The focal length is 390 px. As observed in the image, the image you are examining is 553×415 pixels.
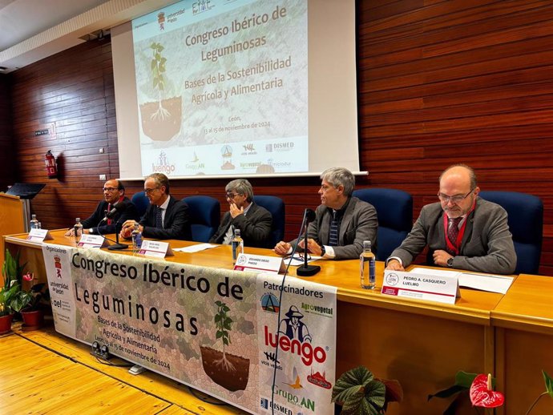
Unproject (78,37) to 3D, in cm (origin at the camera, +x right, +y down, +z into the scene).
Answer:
(-250, -214, 486)

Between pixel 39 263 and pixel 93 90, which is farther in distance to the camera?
pixel 93 90

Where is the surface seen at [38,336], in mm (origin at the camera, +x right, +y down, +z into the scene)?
(-1597, 867, 2588)

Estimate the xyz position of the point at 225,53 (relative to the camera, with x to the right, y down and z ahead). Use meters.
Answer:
(-0.47, -1.44, 3.59)

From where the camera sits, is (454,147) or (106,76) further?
(106,76)

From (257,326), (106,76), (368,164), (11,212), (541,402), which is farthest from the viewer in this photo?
(106,76)

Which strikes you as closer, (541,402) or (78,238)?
(541,402)

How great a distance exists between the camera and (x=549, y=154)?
7.79 ft

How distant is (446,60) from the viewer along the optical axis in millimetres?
2637

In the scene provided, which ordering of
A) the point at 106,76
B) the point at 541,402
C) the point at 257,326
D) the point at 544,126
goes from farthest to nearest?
1. the point at 106,76
2. the point at 544,126
3. the point at 257,326
4. the point at 541,402

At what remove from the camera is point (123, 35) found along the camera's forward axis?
4422mm

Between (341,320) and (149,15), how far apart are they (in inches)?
158

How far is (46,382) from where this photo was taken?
1990 millimetres

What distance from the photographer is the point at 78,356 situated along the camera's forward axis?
2.27 meters

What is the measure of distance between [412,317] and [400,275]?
135 mm

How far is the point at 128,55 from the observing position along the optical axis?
441 centimetres

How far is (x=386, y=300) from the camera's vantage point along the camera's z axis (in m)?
1.22

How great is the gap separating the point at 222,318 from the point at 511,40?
7.89 feet

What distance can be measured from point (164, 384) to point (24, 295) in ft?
4.75

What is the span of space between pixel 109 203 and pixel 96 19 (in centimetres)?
230

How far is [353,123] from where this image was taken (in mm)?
2980

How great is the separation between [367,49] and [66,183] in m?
4.69

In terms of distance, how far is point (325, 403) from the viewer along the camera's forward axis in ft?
4.37
